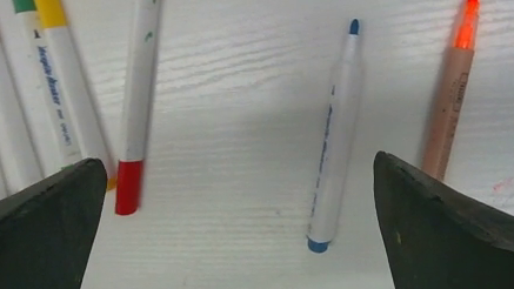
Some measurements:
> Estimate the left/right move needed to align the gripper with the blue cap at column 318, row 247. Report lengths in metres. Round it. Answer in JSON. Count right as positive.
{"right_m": 0.04}
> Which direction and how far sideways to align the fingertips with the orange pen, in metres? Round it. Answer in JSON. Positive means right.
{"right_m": 0.09}
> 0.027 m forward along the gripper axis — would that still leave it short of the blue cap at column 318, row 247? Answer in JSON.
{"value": false}
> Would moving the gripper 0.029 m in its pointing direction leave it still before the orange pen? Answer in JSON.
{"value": true}
